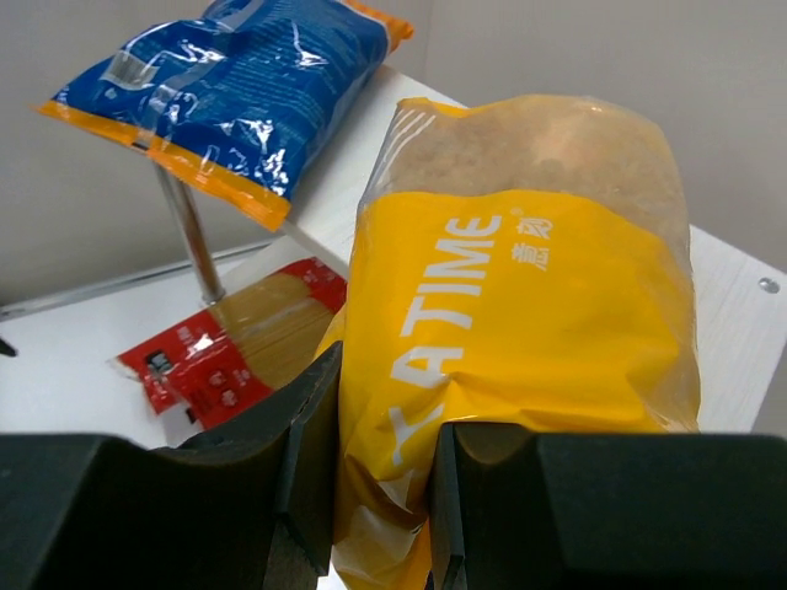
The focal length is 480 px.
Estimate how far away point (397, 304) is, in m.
0.115
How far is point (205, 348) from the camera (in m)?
0.531
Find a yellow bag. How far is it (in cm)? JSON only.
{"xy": [520, 294], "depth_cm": 11.4}
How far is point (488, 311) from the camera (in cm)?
11.1
